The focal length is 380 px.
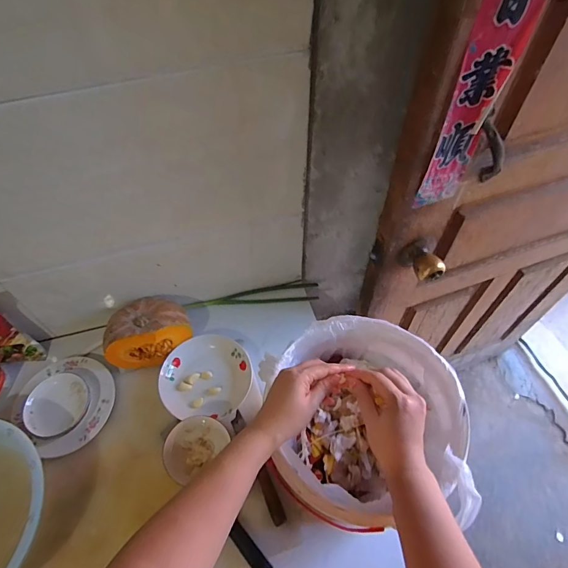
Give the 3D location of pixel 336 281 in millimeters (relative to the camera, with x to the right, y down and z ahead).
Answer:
(138, -6, 1018)

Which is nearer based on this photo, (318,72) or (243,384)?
(318,72)

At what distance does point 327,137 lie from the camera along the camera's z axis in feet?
2.17

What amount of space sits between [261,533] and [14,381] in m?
0.60

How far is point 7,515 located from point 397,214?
2.716ft

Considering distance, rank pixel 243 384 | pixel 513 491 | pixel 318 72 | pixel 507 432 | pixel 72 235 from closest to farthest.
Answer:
1. pixel 318 72
2. pixel 72 235
3. pixel 243 384
4. pixel 513 491
5. pixel 507 432

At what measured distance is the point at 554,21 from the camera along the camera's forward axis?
45.7 cm

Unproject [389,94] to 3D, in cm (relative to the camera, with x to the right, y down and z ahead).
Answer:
(17.0, -30.7, 63.4)

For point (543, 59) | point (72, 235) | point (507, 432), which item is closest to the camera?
point (543, 59)

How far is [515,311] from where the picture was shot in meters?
1.21

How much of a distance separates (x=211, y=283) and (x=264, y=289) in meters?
0.14

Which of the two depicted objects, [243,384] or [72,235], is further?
[243,384]

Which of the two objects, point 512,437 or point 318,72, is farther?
point 512,437

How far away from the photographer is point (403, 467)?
40.5cm

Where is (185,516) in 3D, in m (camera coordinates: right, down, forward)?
(-0.099, 0.232, 0.363)

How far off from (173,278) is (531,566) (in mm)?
1326

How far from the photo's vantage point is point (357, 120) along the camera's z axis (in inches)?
25.80

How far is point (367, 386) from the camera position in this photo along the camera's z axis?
0.46 meters

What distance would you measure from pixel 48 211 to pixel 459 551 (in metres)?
0.73

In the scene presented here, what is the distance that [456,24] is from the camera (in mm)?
415

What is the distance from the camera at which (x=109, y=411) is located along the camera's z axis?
717 millimetres

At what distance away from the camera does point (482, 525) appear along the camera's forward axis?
1202mm

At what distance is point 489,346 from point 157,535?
1386 mm
